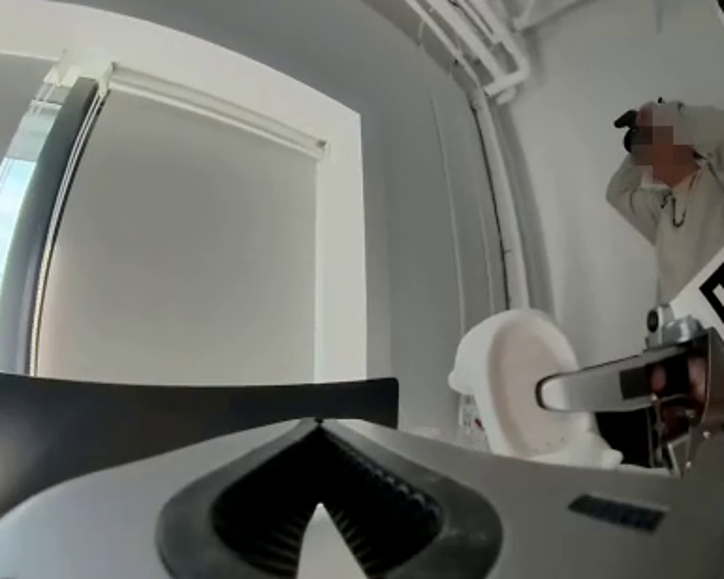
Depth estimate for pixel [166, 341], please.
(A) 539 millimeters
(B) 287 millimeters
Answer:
A
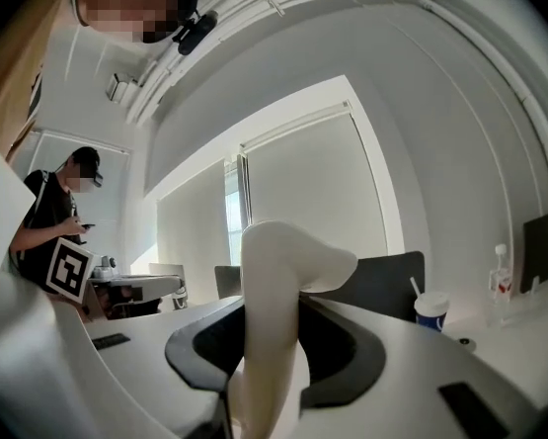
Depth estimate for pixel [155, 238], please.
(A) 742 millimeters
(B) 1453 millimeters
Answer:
B
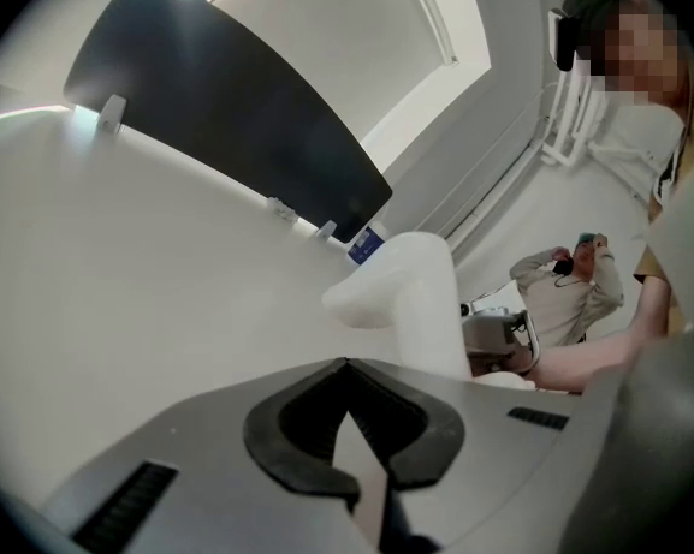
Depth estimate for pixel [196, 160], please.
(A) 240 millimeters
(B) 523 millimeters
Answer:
A
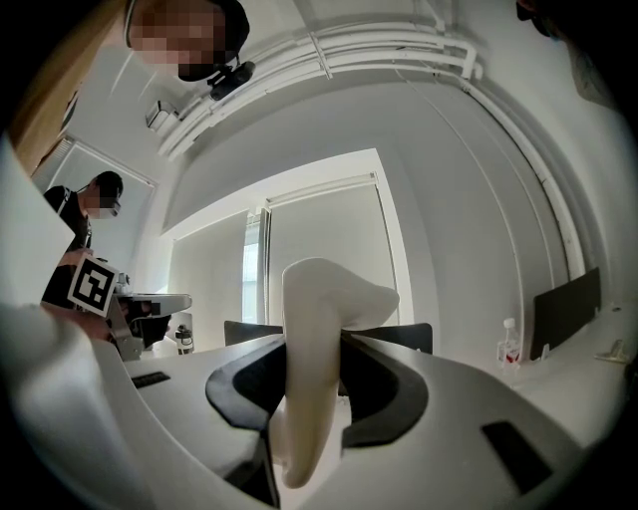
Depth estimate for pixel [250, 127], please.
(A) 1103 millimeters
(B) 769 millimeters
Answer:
A
